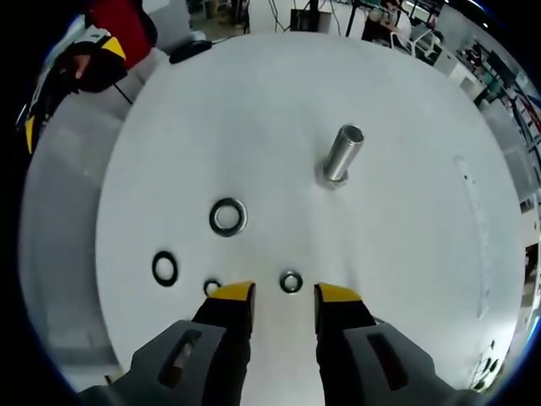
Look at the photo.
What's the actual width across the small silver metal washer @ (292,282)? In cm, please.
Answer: 2.0 cm
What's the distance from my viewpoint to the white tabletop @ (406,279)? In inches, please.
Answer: 5.3 in
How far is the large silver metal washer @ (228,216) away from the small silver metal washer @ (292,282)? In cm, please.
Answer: 7.9 cm
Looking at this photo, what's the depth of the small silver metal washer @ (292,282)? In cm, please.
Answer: 13.9 cm
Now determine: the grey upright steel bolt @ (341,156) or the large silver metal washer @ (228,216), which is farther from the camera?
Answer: The large silver metal washer
